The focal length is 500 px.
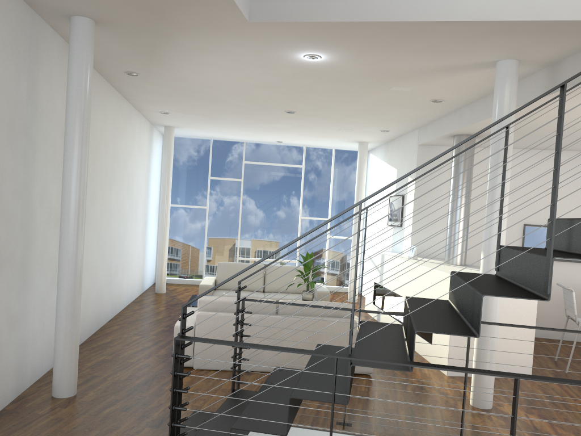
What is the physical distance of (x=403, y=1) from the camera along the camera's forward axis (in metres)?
2.87

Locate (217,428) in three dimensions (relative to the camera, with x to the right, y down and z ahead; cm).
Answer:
(-37, 99, 252)

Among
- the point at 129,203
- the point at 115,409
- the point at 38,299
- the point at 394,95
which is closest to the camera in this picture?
the point at 115,409

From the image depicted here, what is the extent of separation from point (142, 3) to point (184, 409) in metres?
2.21

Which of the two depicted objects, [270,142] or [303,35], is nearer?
[303,35]

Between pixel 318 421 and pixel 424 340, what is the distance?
6.43 feet

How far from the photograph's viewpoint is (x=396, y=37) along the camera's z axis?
124 inches

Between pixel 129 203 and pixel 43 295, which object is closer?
pixel 43 295

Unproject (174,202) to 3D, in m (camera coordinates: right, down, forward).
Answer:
(-1.91, -0.46, 8.28)

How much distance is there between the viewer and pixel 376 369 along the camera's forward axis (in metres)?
4.26

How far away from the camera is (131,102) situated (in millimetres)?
5675

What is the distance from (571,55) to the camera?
10.7 ft

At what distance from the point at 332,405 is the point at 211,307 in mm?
2148

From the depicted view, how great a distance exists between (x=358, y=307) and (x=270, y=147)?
10.1 feet

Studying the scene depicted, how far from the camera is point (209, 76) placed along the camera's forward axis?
436 centimetres

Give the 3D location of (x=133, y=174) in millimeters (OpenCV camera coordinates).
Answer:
(-1916, -688, 6119)

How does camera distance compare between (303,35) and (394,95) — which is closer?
(303,35)

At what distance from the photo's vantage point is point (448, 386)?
392 centimetres

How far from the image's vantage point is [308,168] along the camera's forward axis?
8.48 m

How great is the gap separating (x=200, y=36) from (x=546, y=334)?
5.08 metres

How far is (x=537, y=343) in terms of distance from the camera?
5.63 m

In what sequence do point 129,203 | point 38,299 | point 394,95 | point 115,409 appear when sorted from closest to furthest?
point 115,409 → point 38,299 → point 394,95 → point 129,203

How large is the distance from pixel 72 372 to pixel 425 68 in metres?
3.24
